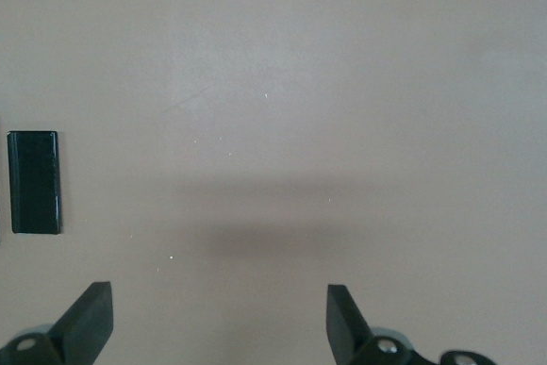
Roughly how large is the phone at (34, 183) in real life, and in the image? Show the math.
Actual size ≈ 15.5 cm
Endpoints: (32, 131), (37, 233)
Size in the image = √((37 - 32)² + (233 - 131)²) = 102 px
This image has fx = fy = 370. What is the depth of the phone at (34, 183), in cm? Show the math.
Depth = focal length · actual size / size in the image = 370 · 15.5 / 102 = 56.2 cm
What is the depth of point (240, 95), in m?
0.533
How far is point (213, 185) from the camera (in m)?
0.549
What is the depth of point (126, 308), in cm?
57.4
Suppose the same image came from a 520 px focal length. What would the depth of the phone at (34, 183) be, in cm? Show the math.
Depth = focal length · actual size / size in the image = 520 · 15.5 / 102 = 79.0 cm
